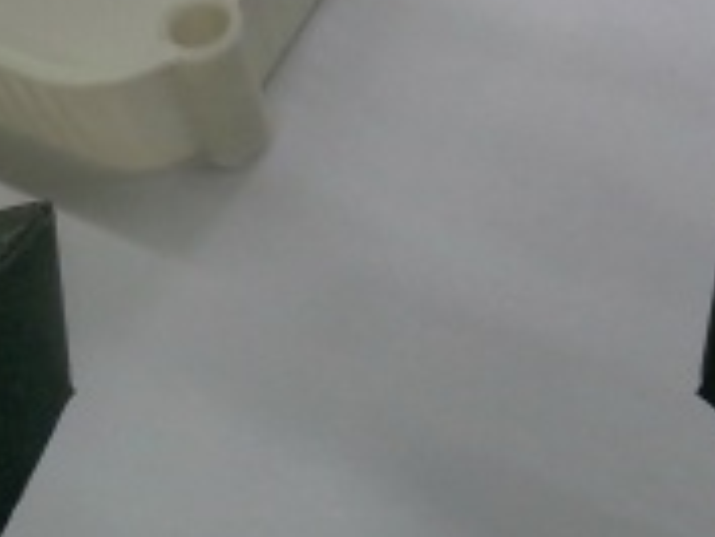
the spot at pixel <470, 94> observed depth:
8in
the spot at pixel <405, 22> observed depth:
8in
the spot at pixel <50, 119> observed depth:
7in
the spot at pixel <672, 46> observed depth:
8in
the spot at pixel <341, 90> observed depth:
8in
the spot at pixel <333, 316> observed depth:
7in
